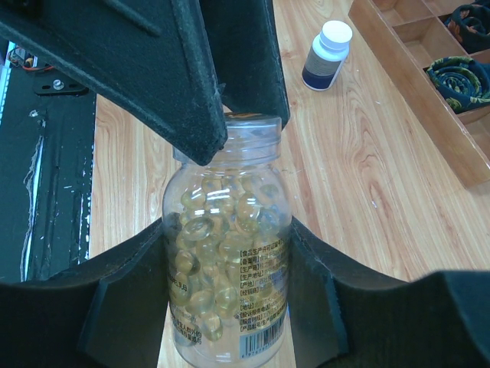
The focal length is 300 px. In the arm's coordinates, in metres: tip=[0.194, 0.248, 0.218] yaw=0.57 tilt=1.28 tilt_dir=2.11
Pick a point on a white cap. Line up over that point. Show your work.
White cap: pixel (335, 34)
Going straight down, the gripper lands at: (229, 221)
Error right in the picture ≈ 0.136 m
Error up in the picture ≈ 0.277 m
Picture right, in the arm's axes = (cos(yaw), sin(yaw)) = (cos(0.57), sin(0.57)) = (0.842, 0.540)
Picture up, in the arm's axes = (-sin(yaw), cos(yaw)) = (-0.540, 0.842)
Move = error right · picture right + error up · picture up = 0.136 · (0.842, 0.540) + 0.277 · (-0.540, 0.842) = (-0.035, 0.307) m
New position = tip + move = (0.194, 0.248) + (-0.035, 0.307) = (0.159, 0.555) m
Distance to move = √((-0.035)² + 0.307²) = 0.309 m
Already lined up (within 0.02 m)? 0.309 ≥ 0.02, so no
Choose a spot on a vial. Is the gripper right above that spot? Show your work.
Vial: pixel (329, 51)
Going straight down, the gripper lands at: (229, 221)
Error right in the picture ≈ 0.134 m
Error up in the picture ≈ 0.267 m
Picture right, in the arm's axes = (cos(yaw), sin(yaw)) = (cos(0.57), sin(0.57)) = (0.842, 0.540)
Picture up, in the arm's axes = (-sin(yaw), cos(yaw)) = (-0.540, 0.842)
Move = error right · picture right + error up · picture up = 0.134 · (0.842, 0.540) + 0.267 · (-0.540, 0.842) = (-0.031, 0.297) m
New position = tip + move = (0.194, 0.248) + (-0.031, 0.297) = (0.163, 0.545) m
Distance to move = √((-0.031)² + 0.297²) = 0.299 m
Lined up (within 0.02 m)? 0.299 ≥ 0.02, so no
